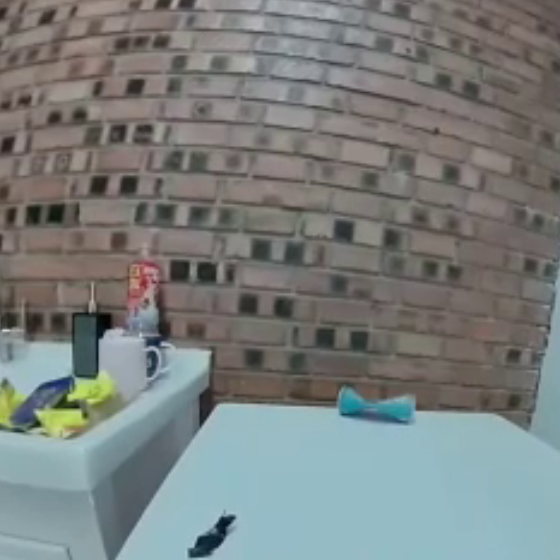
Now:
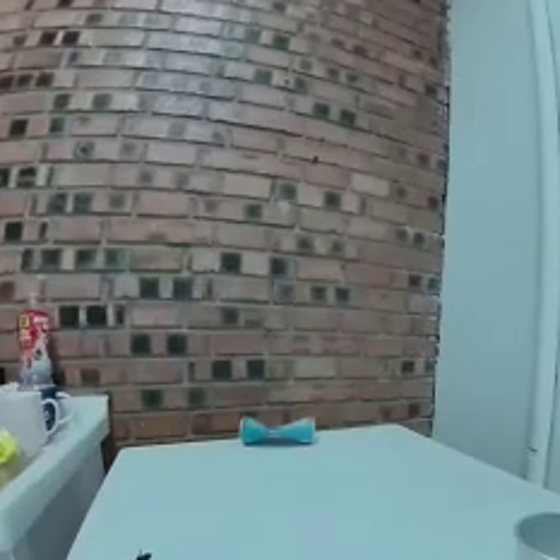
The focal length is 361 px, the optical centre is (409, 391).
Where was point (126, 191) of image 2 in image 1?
[242, 152]
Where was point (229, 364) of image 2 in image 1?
[333, 332]
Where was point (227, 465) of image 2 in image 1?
[318, 434]
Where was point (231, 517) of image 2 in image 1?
[322, 489]
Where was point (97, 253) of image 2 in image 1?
[211, 211]
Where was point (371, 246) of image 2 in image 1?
[488, 224]
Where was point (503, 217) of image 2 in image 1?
out of view
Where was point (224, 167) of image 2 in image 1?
[343, 133]
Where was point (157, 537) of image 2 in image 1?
[240, 499]
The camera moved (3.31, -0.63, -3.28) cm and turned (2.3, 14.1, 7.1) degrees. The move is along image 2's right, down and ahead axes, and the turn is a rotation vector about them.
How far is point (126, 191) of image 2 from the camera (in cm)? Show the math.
In image 1: (242, 152)
Lens distortion: too large to triangulate
Depth ≈ 58.8 cm
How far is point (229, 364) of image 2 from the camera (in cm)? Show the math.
In image 1: (333, 332)
Lens distortion: too large to triangulate
Depth ≈ 76.7 cm
